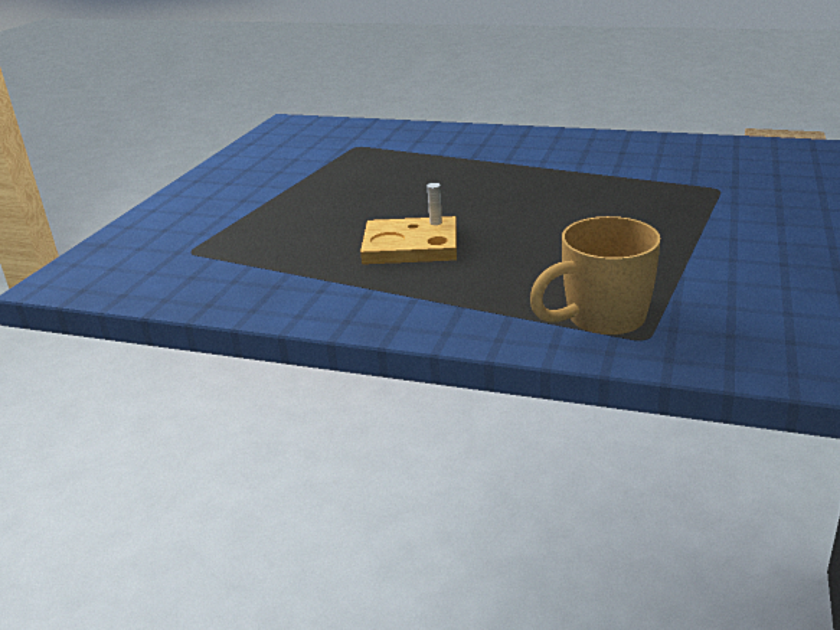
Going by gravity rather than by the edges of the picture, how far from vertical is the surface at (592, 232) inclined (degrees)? ~2 deg.
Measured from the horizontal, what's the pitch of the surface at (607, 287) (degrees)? ~86 deg.
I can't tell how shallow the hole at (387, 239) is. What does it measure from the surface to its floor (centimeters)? ~0.3 cm.
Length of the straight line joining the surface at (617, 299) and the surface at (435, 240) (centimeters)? ~23.5 cm.
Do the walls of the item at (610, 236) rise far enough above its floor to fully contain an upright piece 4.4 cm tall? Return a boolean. True
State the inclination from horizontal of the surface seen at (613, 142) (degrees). ~0 deg.
